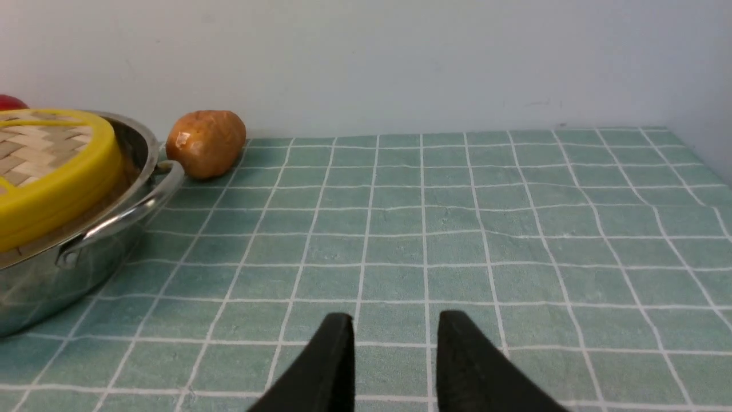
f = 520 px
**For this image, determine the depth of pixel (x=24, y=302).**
31 centimeters.

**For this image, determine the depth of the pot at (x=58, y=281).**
32 centimeters.

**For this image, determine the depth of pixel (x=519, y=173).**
48 centimeters.

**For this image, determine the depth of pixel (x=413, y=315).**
34 centimeters.

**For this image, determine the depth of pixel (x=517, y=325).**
33 centimeters.

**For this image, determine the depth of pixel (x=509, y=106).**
54 centimeters.

